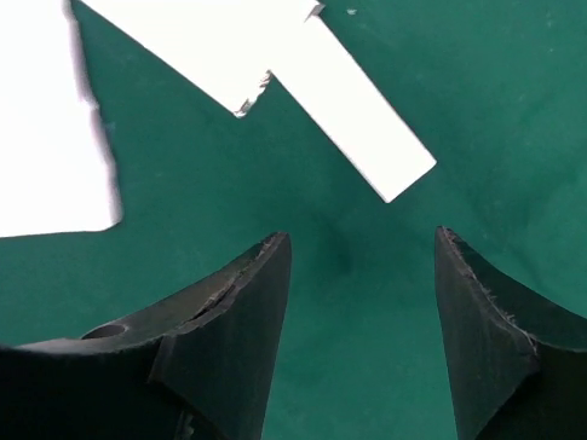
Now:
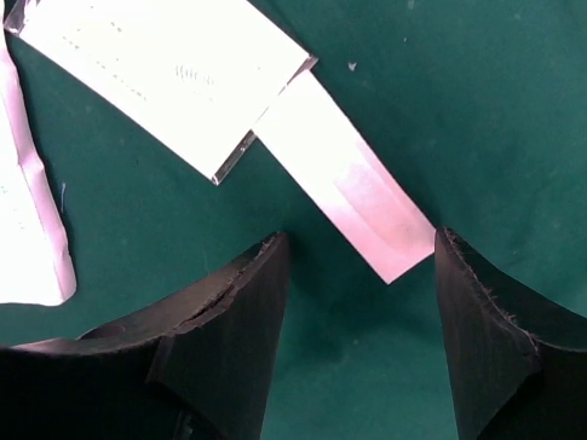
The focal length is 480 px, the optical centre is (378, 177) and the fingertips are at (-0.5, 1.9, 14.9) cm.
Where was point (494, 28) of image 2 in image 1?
out of view
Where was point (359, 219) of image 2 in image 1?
[362, 144]
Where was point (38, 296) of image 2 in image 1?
[86, 225]
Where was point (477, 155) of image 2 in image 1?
[457, 85]
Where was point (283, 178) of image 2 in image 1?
[297, 110]
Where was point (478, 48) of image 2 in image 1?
out of view
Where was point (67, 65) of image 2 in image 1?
[113, 21]
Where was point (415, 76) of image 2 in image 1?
[403, 18]
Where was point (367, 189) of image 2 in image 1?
[368, 117]
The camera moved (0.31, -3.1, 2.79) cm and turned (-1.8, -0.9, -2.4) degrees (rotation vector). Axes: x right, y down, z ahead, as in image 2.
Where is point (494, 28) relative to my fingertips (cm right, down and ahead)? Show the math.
In image 1: out of view, so can't triangulate
Depth ≈ 13.0 cm
Right of the camera = (x - centre x) · depth / focal length = (494 - 378) · 13.0 / 480 = 3.1 cm
Down from the camera = (y - centre y) · depth / focal length = (28 - 177) · 13.0 / 480 = -4.0 cm
From the fingertips = (right, down, depth) - fingertips = (3.1, -4.0, 13.0) - (-0.5, 1.9, 14.9) = (3.6, -5.9, -1.9) cm
Would closing now pinch that exact spot? no
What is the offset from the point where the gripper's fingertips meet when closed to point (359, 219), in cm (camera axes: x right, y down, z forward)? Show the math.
In image 1: (362, 144)
Lens distortion: small
Corrected for the turn = (362, 144) rotated by (1.8, 0.9, 2.4) degrees = (371, 128)
Parallax in y = 128 - 219 = -91 px
Pixels from centre = 128 - 177 = -49 px
Depth = (focal length · move down - pixels from centre · move ahead) / parallax = (480 · (-3.1) - (-49) · 2.79) / (-91) = (-1488 - (-136.71)) / (-91) = -1351.29 / (-91) = 14.8 cm
Right of the camera = (x - centre x) · depth / focal length = (359 - 378) · 14.8 / 480 = -0.6 cm
Down from the camera = (y - centre y) · depth / focal length = (219 - 177) · 14.8 / 480 = 1.3 cm
From the fingertips = (right, down, depth) - fingertips = (-0.6, 1.3, 14.8) - (-0.5, 1.9, 14.9) = (-0.1, -0.6, -0.1) cm
Would closing now pinch that exact spot? yes
